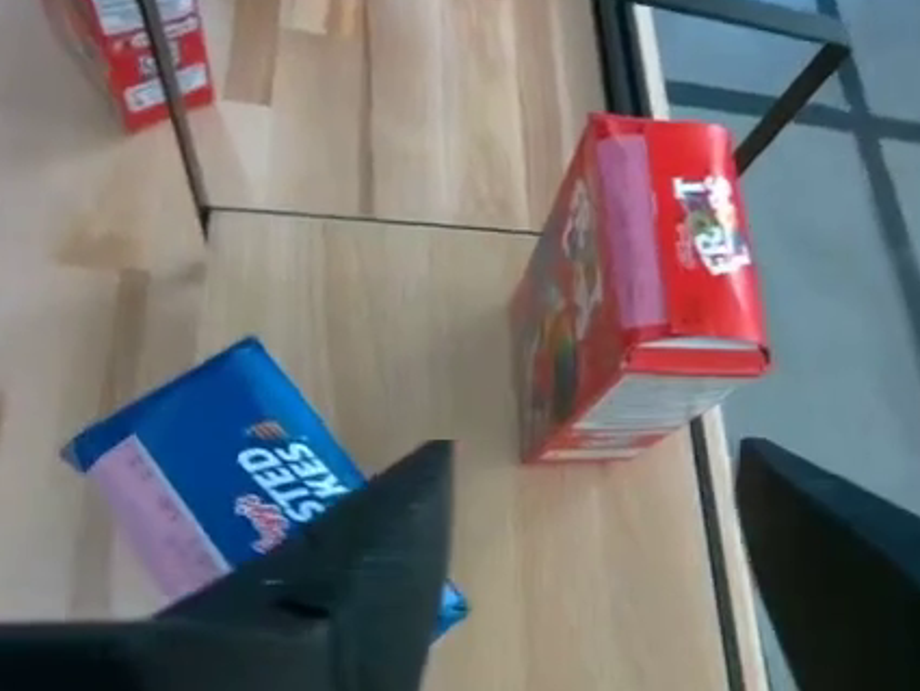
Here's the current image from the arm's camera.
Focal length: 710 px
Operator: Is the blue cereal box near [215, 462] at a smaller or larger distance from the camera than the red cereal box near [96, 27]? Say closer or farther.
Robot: closer
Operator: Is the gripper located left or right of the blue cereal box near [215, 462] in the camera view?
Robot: right
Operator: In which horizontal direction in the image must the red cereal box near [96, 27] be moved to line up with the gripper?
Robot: right
